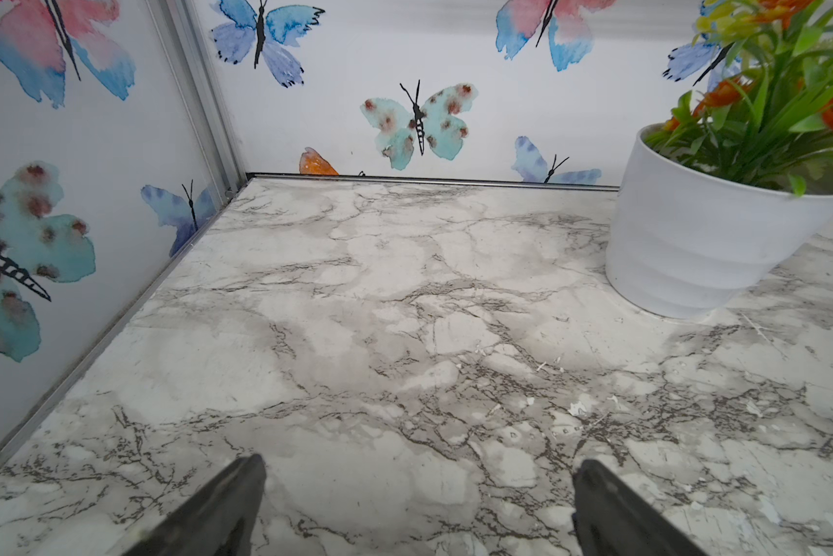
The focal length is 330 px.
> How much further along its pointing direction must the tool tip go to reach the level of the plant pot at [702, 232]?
approximately 15 centimeters
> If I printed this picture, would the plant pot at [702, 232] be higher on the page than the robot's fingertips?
yes
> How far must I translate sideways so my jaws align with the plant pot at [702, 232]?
right 19 centimeters
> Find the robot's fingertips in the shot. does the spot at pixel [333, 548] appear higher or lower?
lower
